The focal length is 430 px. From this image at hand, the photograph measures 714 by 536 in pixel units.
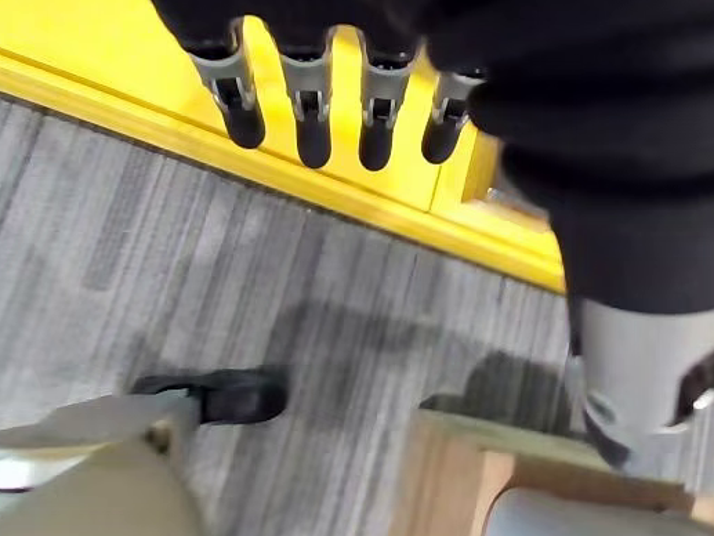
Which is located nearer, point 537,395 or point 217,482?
point 217,482

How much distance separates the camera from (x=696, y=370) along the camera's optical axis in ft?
0.271

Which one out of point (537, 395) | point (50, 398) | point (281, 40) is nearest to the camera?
point (281, 40)

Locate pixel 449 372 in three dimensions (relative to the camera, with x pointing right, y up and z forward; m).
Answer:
(0.138, -0.156, 0.640)

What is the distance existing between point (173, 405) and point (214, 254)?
205mm

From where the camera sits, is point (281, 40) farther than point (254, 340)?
No

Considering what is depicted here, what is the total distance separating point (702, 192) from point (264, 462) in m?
0.601

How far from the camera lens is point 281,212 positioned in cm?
61.0

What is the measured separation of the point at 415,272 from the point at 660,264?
1.916 ft

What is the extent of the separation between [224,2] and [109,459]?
28.6cm

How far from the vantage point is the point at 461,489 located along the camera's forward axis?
51.3 cm

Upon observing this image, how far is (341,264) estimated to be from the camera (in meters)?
0.623

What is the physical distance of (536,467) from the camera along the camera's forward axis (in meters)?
0.459

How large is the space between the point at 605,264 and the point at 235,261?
21.87 inches

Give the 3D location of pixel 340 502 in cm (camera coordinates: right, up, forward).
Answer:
(-2.2, -31.8, 58.0)

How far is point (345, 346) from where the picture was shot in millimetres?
610

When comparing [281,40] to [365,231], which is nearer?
[281,40]

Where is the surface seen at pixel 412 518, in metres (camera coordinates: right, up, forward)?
(0.077, -0.347, 0.591)

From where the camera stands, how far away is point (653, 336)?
0.080 metres

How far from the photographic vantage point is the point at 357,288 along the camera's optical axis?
62.4 centimetres

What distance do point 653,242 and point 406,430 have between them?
0.602 metres

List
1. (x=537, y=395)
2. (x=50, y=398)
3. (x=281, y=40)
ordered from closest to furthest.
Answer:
(x=281, y=40) → (x=50, y=398) → (x=537, y=395)

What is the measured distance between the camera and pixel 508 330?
2.197 ft
